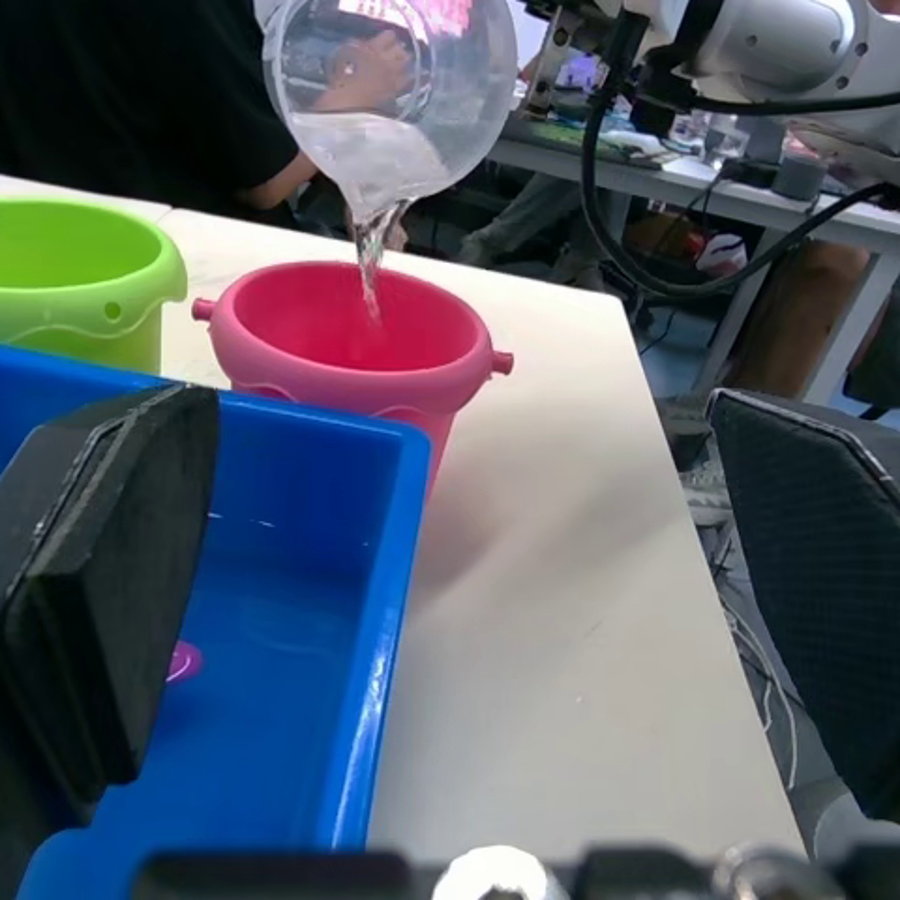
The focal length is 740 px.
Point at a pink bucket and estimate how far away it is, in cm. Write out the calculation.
Position in the image: (295, 332)
Endpoints: (230, 288), (470, 400)
Size in pixels = sqrt((470 - 230)^2 + (400 - 288)^2) = 265 px
Physical size: about 11.1 cm
Distance = focal length * physical size / size in pixels = 740 * 11.1 / 265 = 31.0 cm
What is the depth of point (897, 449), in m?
0.07
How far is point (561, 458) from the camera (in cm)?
41.2
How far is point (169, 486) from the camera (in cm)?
7.7
